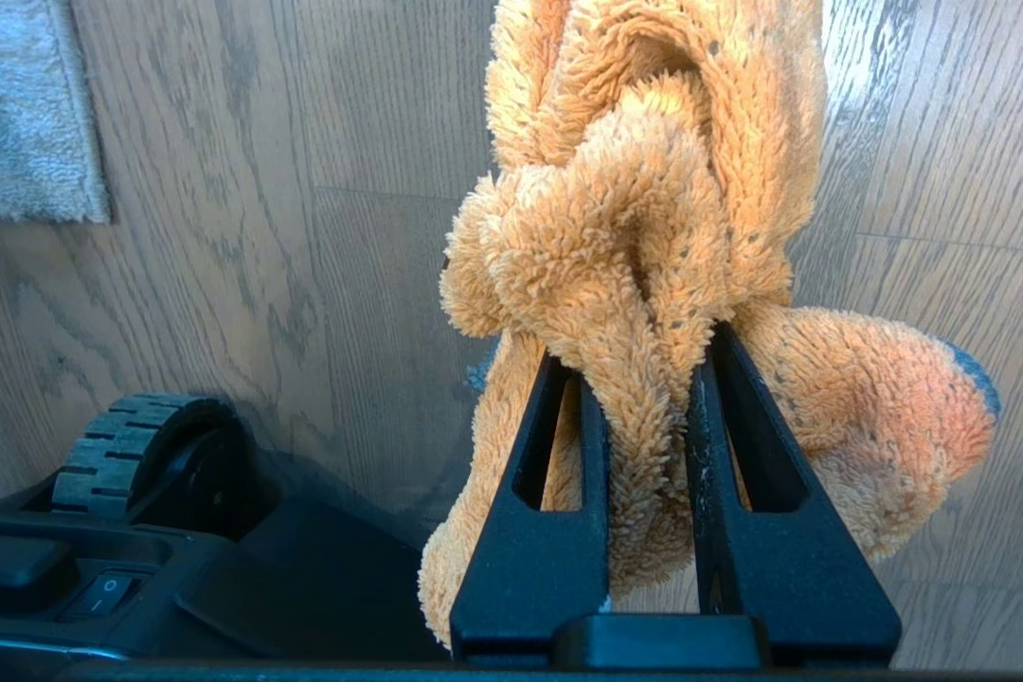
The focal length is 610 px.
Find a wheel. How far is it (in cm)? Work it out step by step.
Pixel: (127, 446)
Edge pixels: (103, 413), (156, 475)
Size in pixels = √((156 - 103)² + (475 - 413)²) = 82 px
Physical size ≈ 5.7 cm
Distance from the camera = focal length · physical size / size in pixels = 610 · 5.7 / 82 = 42.4 cm
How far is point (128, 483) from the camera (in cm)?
39.1
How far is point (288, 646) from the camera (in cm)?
33.4
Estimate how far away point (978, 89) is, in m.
0.390
